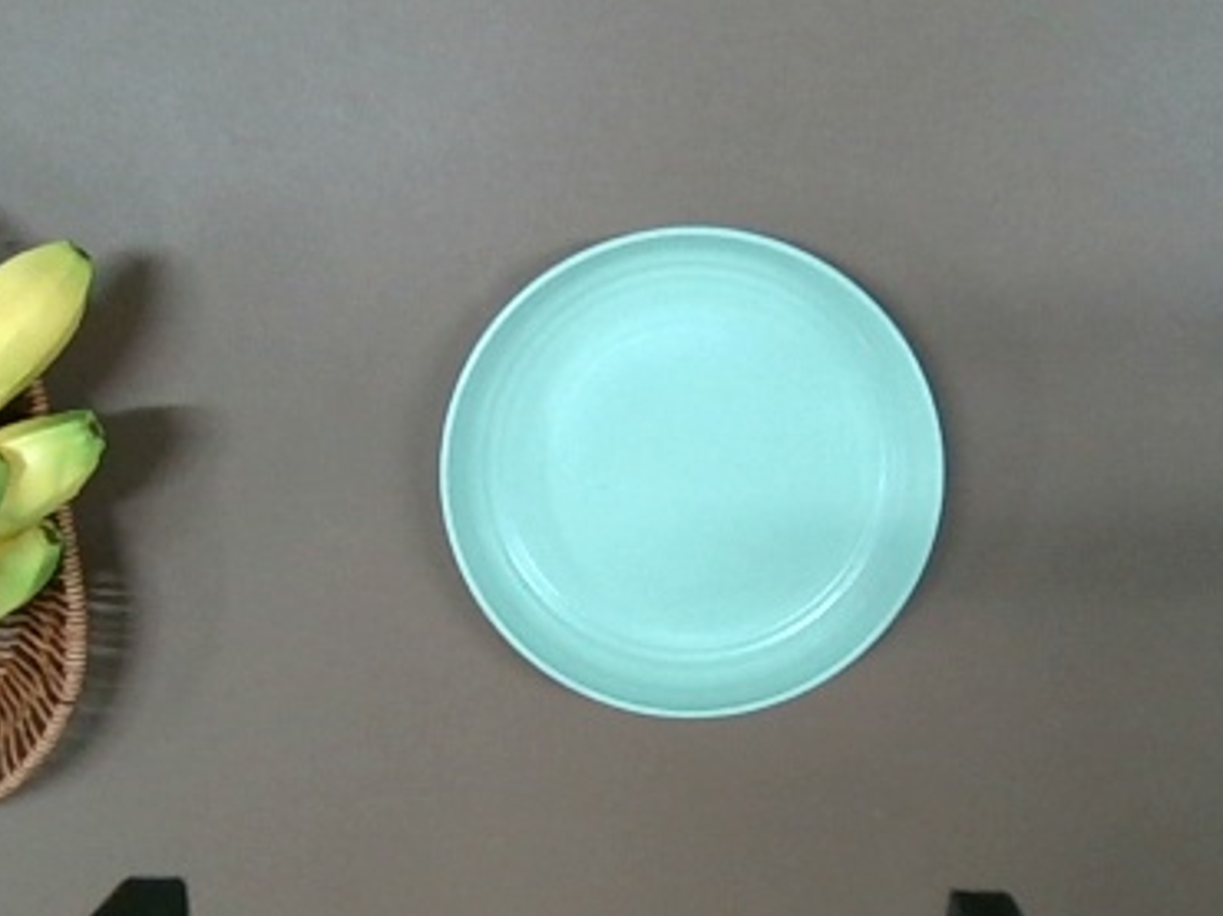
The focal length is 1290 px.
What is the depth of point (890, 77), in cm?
49.7
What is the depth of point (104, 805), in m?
0.572
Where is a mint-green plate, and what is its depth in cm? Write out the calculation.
Location: (689, 431)
Edge pixels: (441, 472), (943, 472)
Span in the image = 943 - 441 = 502 px
True span ≈ 20.0 cm
Depth = focal length * true span / span in the image = 1290 * 20.0 / 502 = 51.4 cm
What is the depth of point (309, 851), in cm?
57.5
